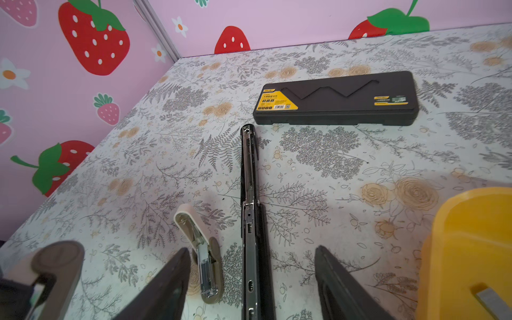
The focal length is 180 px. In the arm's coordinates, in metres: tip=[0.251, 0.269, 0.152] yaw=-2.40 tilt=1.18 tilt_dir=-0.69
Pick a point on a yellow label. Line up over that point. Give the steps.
Yellow label: at (274, 101)
Spot straight below the gripper: (291, 287)
Error right in the image: about 0.013 m (measured in the arm's xy plane; from this camera angle, the point appears left of the landing spot)
Error up in the image: about 0.266 m
Image right, in the arm's axes = (cos(yaw), sin(yaw)) = (cos(-2.40), sin(-2.40)) = (-0.737, -0.675)
Image up, in the arm's axes = (-sin(yaw), cos(yaw)) = (0.675, -0.737)
Move = error right * image right + error up * image up = 0.013 * (-0.737, -0.675) + 0.266 * (0.675, -0.737) = (0.170, -0.205) m
Target = tip + move = (0.251, 0.269) + (0.170, -0.205) = (0.421, 0.064) m
Distance to move = sqrt(0.170^2 + (-0.205)^2) = 0.266 m
Lined up before moving (within 0.02 m)? 0.266 >= 0.02, so no
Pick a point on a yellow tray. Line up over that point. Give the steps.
Yellow tray: at (464, 250)
Spot straight below the gripper: (291, 287)
Error right in the image: about 0.164 m
Error up in the image: about 0.019 m
Image right, in the arm's axes = (cos(yaw), sin(yaw)) = (cos(-2.40), sin(-2.40)) = (-0.737, -0.675)
Image up, in the arm's axes = (-sin(yaw), cos(yaw)) = (0.675, -0.737)
Move = error right * image right + error up * image up = 0.164 * (-0.737, -0.675) + 0.019 * (0.675, -0.737) = (-0.108, -0.125) m
Target = tip + move = (0.251, 0.269) + (-0.108, -0.125) = (0.143, 0.144) m
Distance to move = sqrt((-0.108)^2 + (-0.125)^2) = 0.165 m
Lined up before moving (within 0.02 m)? 0.165 >= 0.02, so no
